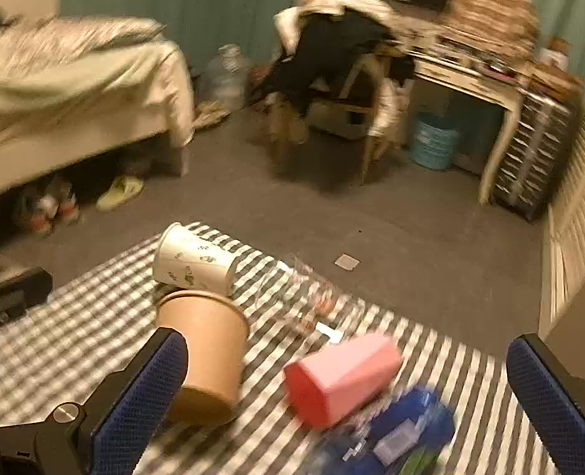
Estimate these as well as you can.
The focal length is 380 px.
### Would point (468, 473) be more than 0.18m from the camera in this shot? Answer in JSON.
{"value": true}

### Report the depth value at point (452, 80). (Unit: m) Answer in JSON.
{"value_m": 1.86}

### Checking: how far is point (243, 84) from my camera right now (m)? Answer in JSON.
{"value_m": 2.68}

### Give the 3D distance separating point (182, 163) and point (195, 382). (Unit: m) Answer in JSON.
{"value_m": 1.60}

